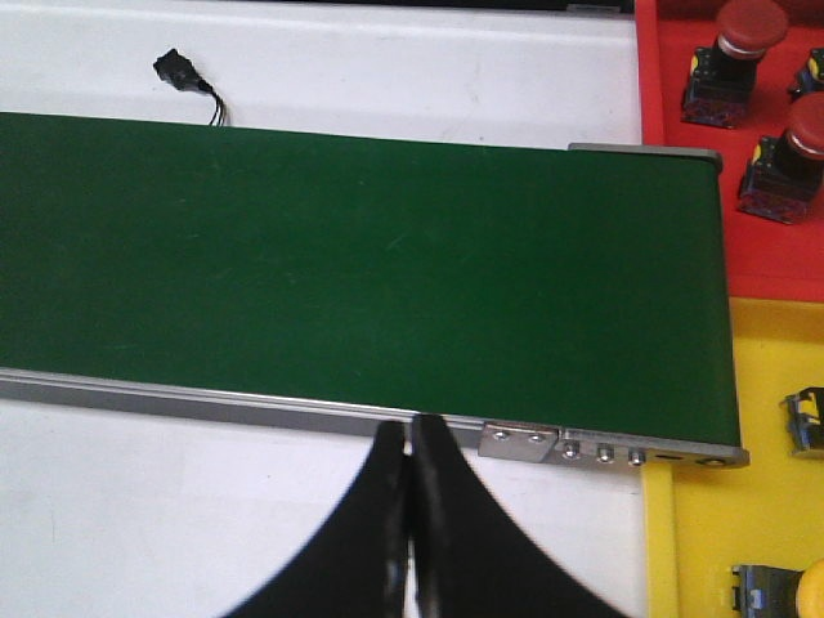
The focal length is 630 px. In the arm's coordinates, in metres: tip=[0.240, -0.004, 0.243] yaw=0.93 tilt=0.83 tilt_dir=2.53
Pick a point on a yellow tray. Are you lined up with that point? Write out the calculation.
Yellow tray: pixel (713, 520)
Spot straight below the gripper: (435, 551)
Offset right in the picture ≈ 0.139 m
Offset up in the picture ≈ 0.018 m
Picture right, in the arm's axes = (cos(yaw), sin(yaw)) = (cos(0.93), sin(0.93)) = (0.598, 0.802)
Picture up, in the arm's axes = (-sin(yaw), cos(yaw)) = (-0.802, 0.598)
Move = offset right * picture right + offset up * picture up = 0.139 * (0.598, 0.802) + 0.018 * (-0.802, 0.598) = (0.069, 0.122) m
Goal = tip + move = (0.240, -0.004) + (0.069, 0.122) = (0.309, 0.118) m
Distance to move = sqrt(0.069^2 + 0.122^2) = 0.140 m
Lined up (within 0.02 m)? 0.140 >= 0.02, so no
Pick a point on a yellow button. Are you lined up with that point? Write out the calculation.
Yellow button: pixel (811, 586)
Spot straight below the gripper: (435, 551)
Offset right in the picture ≈ 0.141 m
Offset up in the picture ≈ -0.016 m
Picture right, in the arm's axes = (cos(yaw), sin(yaw)) = (cos(0.93), sin(0.93)) = (0.598, 0.802)
Picture up, in the arm's axes = (-sin(yaw), cos(yaw)) = (-0.802, 0.598)
Move = offset right * picture right + offset up * picture up = 0.141 * (0.598, 0.802) + (-0.016) * (-0.802, 0.598) = (0.097, 0.104) m
Goal = tip + move = (0.240, -0.004) + (0.097, 0.104) = (0.337, 0.100) m
Distance to move = sqrt(0.097^2 + 0.104^2) = 0.142 m
Lined up (within 0.02 m)? 0.142 >= 0.02, so no
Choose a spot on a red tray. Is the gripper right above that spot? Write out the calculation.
Red tray: pixel (774, 258)
Spot straight below the gripper: (435, 551)
Offset right in the picture ≈ 0.205 m
Offset up in the picture ≈ 0.164 m
Picture right, in the arm's axes = (cos(yaw), sin(yaw)) = (cos(0.93), sin(0.93)) = (0.598, 0.802)
Picture up, in the arm's axes = (-sin(yaw), cos(yaw)) = (-0.802, 0.598)
Move = offset right * picture right + offset up * picture up = 0.205 * (0.598, 0.802) + 0.164 * (-0.802, 0.598) = (-0.009, 0.262) m
Goal = tip + move = (0.240, -0.004) + (-0.009, 0.262) = (0.231, 0.258) m
Distance to move = sqrt((-0.009)^2 + 0.262^2) = 0.262 m
Lined up (within 0.02 m)? 0.262 >= 0.02, so no
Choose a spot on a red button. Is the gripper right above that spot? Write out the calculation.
Red button: pixel (753, 25)
Spot straight below the gripper: (435, 551)
Offset right in the picture ≈ 0.186 m
Offset up in the picture ≈ 0.269 m
Picture right, in the arm's axes = (cos(yaw), sin(yaw)) = (cos(0.93), sin(0.93)) = (0.598, 0.802)
Picture up, in the arm's axes = (-sin(yaw), cos(yaw)) = (-0.802, 0.598)
Move = offset right * picture right + offset up * picture up = 0.186 * (0.598, 0.802) + 0.269 * (-0.802, 0.598) = (-0.105, 0.310) m
Goal = tip + move = (0.240, -0.004) + (-0.105, 0.310) = (0.135, 0.306) m
Distance to move = sqrt((-0.105)^2 + 0.310^2) = 0.327 m
Lined up (within 0.02 m)? 0.327 >= 0.02, so no
